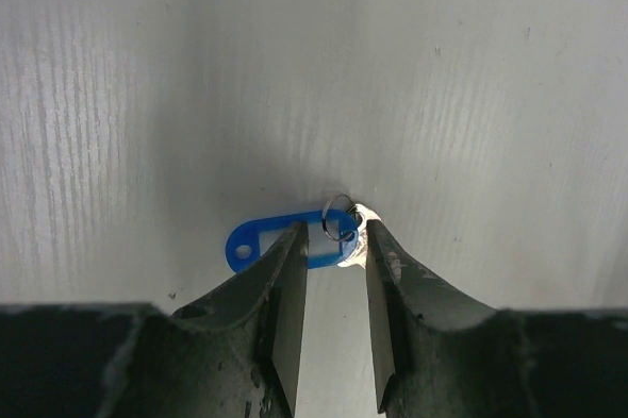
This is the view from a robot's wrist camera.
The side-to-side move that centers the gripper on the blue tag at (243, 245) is 3.1 cm left.
